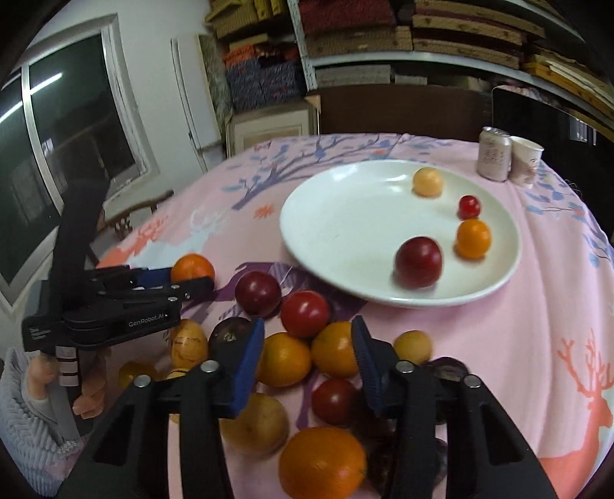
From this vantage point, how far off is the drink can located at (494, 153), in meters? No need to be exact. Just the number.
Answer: 0.27
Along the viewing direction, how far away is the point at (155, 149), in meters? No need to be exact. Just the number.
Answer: 1.00
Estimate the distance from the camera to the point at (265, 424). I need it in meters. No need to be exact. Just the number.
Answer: 0.10
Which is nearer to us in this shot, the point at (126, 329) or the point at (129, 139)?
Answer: point at (126, 329)
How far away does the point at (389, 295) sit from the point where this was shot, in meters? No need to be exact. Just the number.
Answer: 0.14
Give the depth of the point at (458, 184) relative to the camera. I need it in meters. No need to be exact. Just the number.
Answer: 0.26
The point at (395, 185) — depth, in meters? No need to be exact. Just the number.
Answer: 0.30
